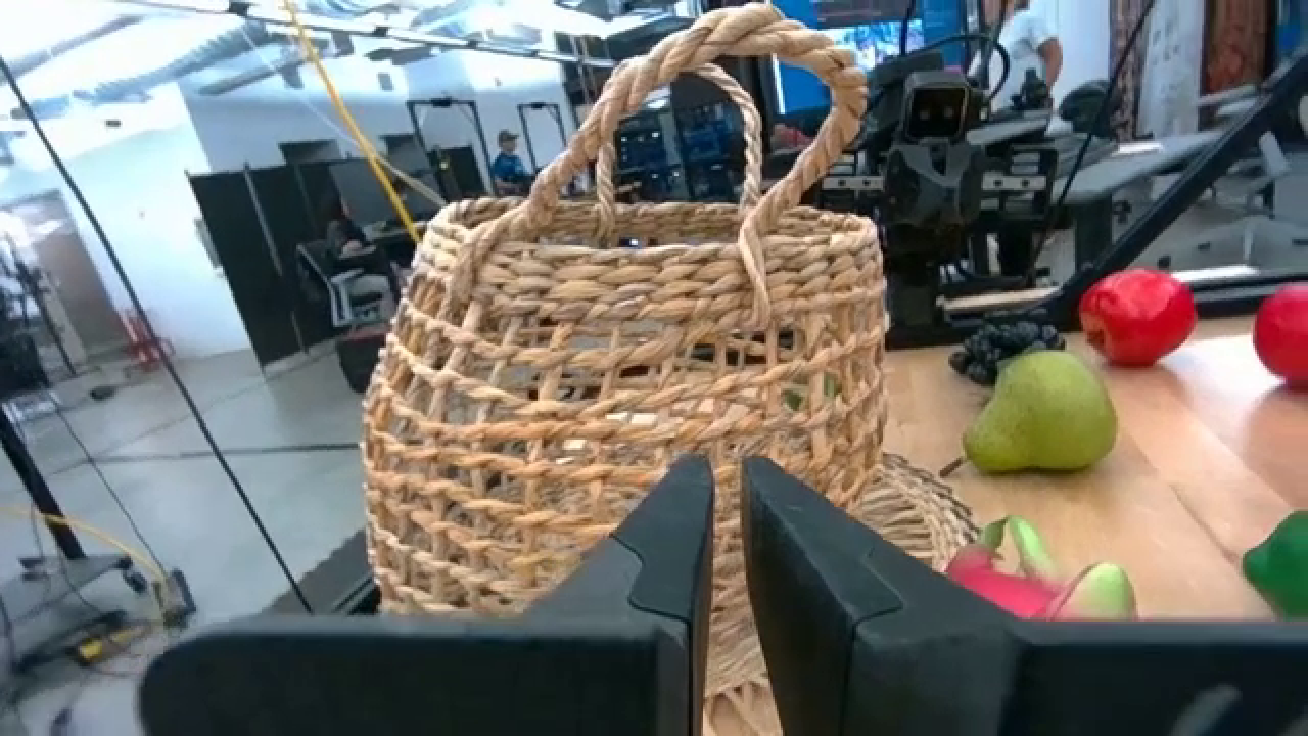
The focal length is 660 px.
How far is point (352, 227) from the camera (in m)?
4.676
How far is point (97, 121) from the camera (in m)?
4.427
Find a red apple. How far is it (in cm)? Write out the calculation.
Position in the image: (1137, 307)
Edges: (1101, 278), (1172, 348)
Span in the image = √((1172 - 1101)² + (348 - 278)²) = 100 px
Actual span ≈ 7.8 cm
Distance from the camera = focal length × actual span / span in the image = 660 × 7.8 / 100 = 51.5 cm
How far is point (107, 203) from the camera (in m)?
4.527
